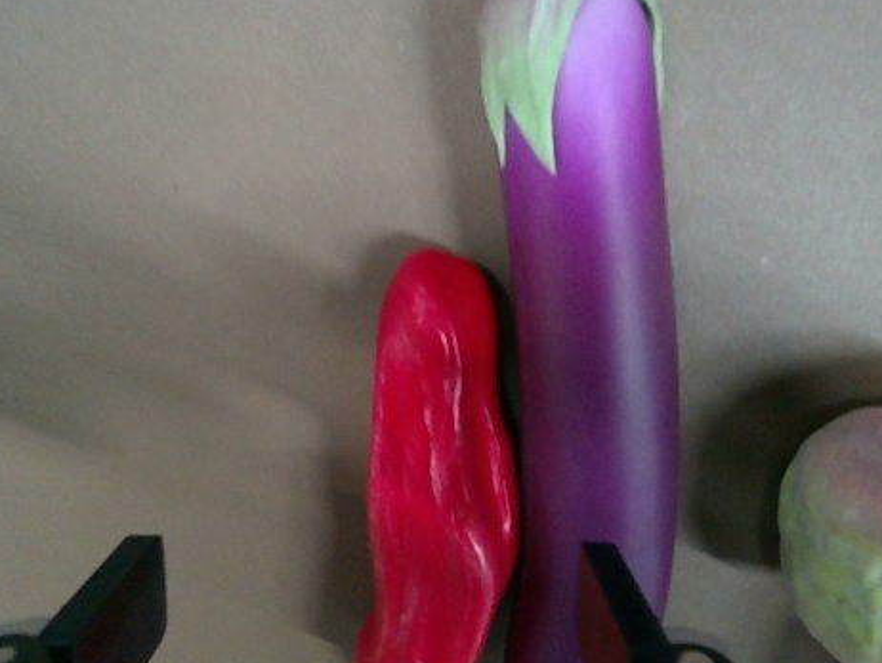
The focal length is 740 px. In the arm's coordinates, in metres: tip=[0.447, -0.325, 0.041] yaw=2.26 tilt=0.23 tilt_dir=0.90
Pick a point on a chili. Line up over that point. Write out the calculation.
Chili: pixel (436, 513)
Where the gripper would land: (372, 539)
Error right in the picture ≈ 0.015 m
Error up in the picture ≈ 0.009 m
Picture right, in the arm's axes = (cos(yaw), sin(yaw)) = (cos(2.26), sin(2.26)) = (-0.636, 0.772)
Picture up, in the arm's axes = (-sin(yaw), cos(yaw)) = (-0.772, -0.636)
Move = error right * picture right + error up * picture up = 0.015 * (-0.636, 0.772) + 0.009 * (-0.772, -0.636) = (-0.016, 0.006) m
New position = tip + move = (0.447, -0.325) + (-0.016, 0.006) = (0.431, -0.319) m
Length of the move = sqrt((-0.016)^2 + 0.006^2) = 0.017 m
Already lined up (within 0.02 m)? 0.017 < 0.02, so yes
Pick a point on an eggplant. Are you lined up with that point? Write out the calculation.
Eggplant: pixel (592, 379)
Where the gripper would land: (372, 539)
Error right in the picture ≈ 0.050 m
Error up in the picture ≈ 0.045 m
Picture right, in the arm's axes = (cos(yaw), sin(yaw)) = (cos(2.26), sin(2.26)) = (-0.636, 0.772)
Picture up, in the arm's axes = (-sin(yaw), cos(yaw)) = (-0.772, -0.636)
Move = error right * picture right + error up * picture up = 0.050 * (-0.636, 0.772) + 0.045 * (-0.772, -0.636) = (-0.067, 0.010) m
New position = tip + move = (0.447, -0.325) + (-0.067, 0.010) = (0.380, -0.315) m
Length of the move = sqrt((-0.067)^2 + 0.010^2) = 0.068 m
Lined up (within 0.02 m)? 0.068 >= 0.02, so no
